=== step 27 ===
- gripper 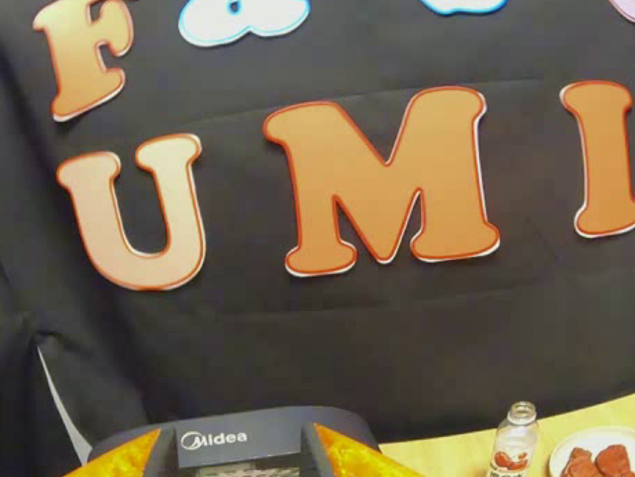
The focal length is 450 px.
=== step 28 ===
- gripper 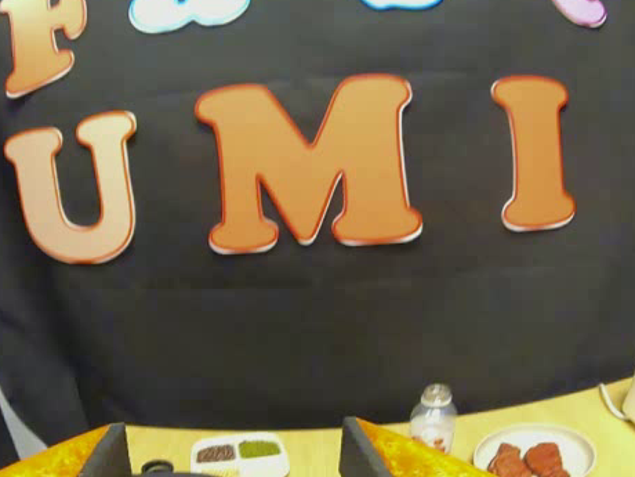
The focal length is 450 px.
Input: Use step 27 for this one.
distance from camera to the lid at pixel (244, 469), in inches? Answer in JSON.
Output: {"estimate_in": 9.2}
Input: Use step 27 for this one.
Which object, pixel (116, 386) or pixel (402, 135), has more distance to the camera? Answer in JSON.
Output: {"estimate": "pixel (116, 386)"}
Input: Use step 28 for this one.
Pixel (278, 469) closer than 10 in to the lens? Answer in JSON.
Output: {"estimate": false}
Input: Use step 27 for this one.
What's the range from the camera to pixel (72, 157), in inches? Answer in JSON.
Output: {"estimate_in": 30.5}
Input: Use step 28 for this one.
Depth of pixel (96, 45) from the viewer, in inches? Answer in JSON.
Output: {"estimate_in": 27.7}
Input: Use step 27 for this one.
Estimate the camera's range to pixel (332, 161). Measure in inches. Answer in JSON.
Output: {"estimate_in": 28.0}
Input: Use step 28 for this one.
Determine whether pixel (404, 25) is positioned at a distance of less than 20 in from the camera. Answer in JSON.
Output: {"estimate": false}
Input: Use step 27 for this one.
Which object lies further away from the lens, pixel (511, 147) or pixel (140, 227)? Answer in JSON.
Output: {"estimate": "pixel (140, 227)"}
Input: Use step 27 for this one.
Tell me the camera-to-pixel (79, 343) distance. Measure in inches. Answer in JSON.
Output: {"estimate_in": 36.0}
